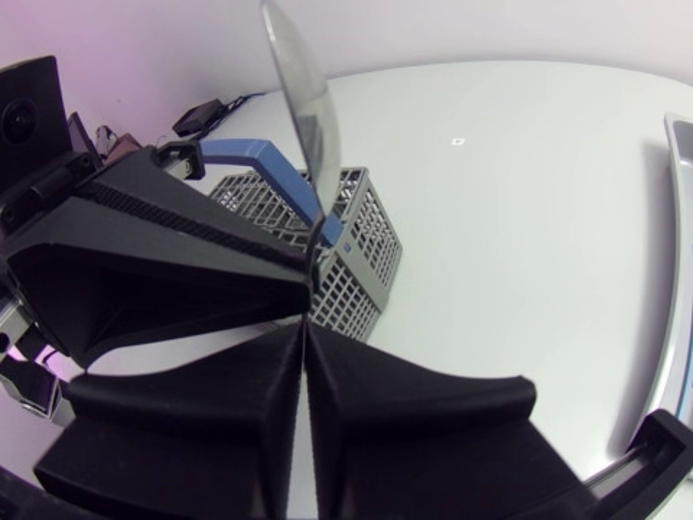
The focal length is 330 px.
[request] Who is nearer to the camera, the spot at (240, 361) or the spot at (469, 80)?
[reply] spot at (240, 361)
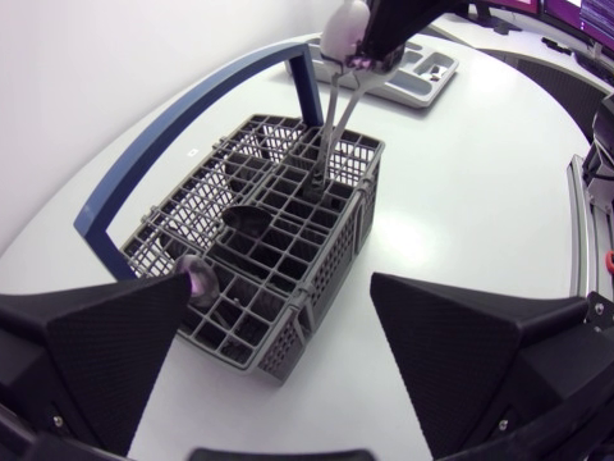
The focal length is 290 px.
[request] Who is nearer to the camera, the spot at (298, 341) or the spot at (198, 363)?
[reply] spot at (298, 341)
